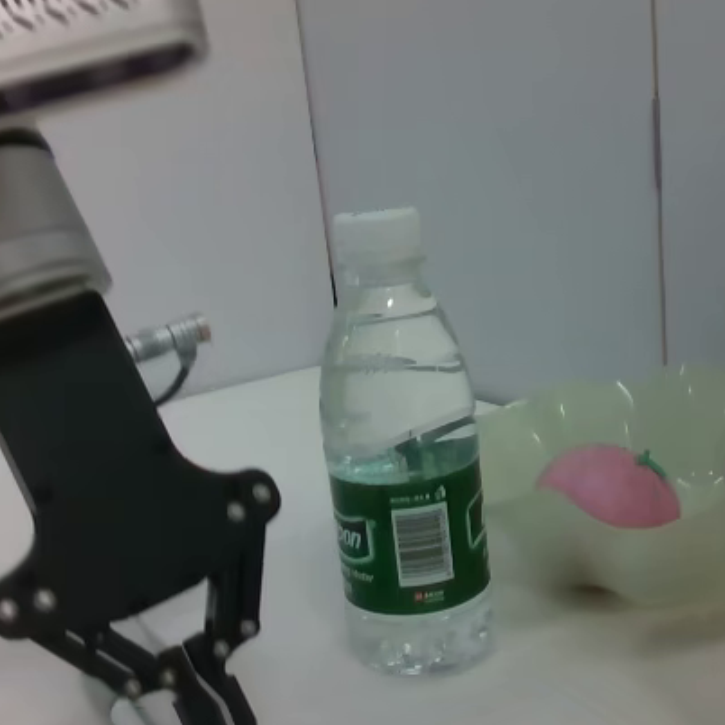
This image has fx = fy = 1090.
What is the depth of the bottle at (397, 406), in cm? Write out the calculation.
Real size: about 17.9 cm
Edges: (381, 211), (420, 673)
Apparent size = sqrt((420 - 381)^2 + (673 - 211)^2) = 464 px
Depth = focal length * real size / apparent size = 1090 * 17.9 / 464 = 42.0 cm
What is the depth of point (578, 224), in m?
0.683
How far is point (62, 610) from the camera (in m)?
0.301
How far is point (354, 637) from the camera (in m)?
0.442
